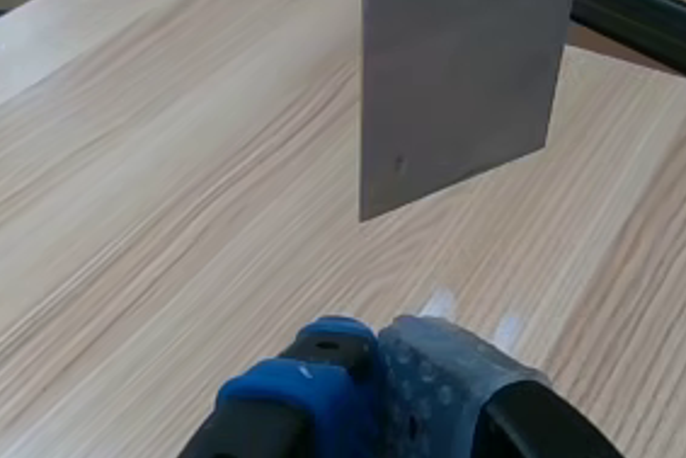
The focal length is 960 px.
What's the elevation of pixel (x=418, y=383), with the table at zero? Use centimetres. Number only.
19

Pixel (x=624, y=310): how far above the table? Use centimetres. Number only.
0

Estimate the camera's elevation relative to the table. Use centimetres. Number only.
27

